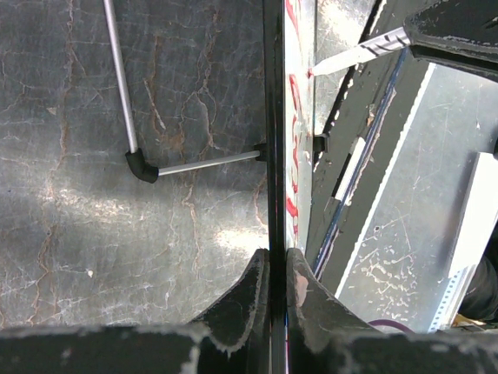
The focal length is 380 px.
Q1. How far into the scene is the marker, counting from the camera?
A1. Approximately 197 mm.

Q2. what depth is the thin metal rod at pixel [115, 45] at
A2. Approximately 216 mm.

Q3. Tell me if the tool tip is pointed at the thin metal rod at pixel [115, 45] with no more than 50 mm of miss.
A3. No.

Q4. Gripper pointing at the marker with under 38 mm of offset from its axis?
A4. No.

